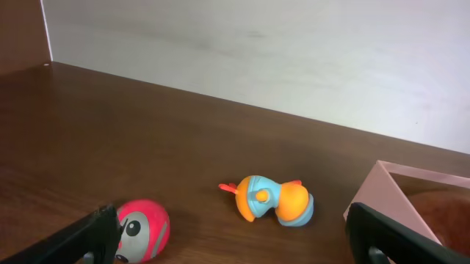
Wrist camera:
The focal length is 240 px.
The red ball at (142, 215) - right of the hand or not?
nope

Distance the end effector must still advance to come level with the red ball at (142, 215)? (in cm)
Roughly 9.0 centimeters.

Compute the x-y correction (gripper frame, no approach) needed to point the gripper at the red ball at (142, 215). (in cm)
It's 8.4 centimeters left and 9.2 centimeters down.

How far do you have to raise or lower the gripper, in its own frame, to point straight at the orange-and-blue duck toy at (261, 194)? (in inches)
Shift 4.7 inches down.

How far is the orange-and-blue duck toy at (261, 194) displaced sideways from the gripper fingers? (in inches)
From here, 1.2 inches right.

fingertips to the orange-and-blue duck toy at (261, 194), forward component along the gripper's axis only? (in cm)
Estimated 15.0 centimeters.

